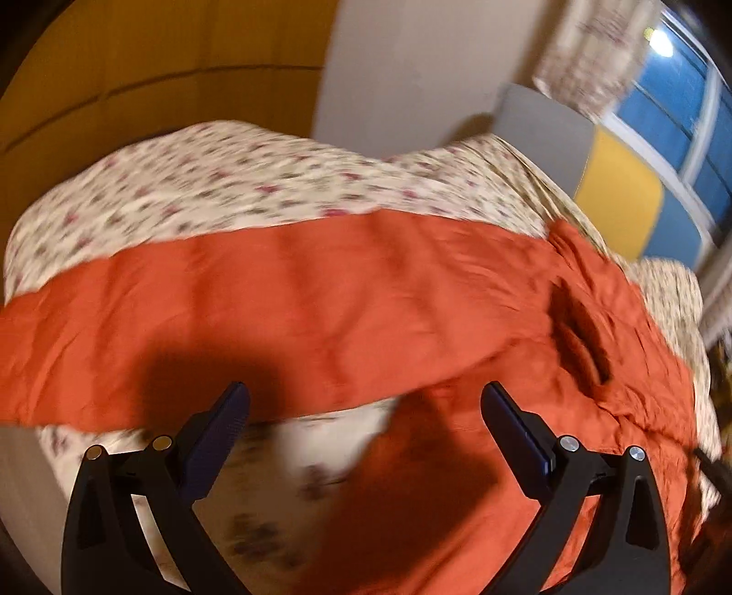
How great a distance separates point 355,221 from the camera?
9.20 inches

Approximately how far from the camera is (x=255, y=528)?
0.324 feet

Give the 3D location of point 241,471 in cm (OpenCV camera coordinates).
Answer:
(-6.4, 8.5, 11.8)

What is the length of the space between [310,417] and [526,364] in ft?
0.478

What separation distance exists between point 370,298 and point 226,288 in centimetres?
9.2

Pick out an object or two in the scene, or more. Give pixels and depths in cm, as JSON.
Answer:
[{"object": "jacket", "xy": [320, 312], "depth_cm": 16.5}]

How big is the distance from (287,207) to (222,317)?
7.35 inches

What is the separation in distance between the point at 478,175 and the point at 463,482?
0.698m

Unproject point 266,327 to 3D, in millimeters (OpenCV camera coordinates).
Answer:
(-57, 11, 154)

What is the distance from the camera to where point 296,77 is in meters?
1.042

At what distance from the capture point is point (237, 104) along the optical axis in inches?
34.14

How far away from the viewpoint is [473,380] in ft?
0.522

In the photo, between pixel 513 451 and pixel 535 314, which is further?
pixel 535 314

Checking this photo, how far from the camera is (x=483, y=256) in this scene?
245mm

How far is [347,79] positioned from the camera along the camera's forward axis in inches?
45.75

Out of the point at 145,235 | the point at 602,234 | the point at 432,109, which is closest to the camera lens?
the point at 145,235

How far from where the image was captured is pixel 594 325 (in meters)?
0.194

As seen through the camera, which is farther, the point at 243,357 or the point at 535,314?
the point at 535,314
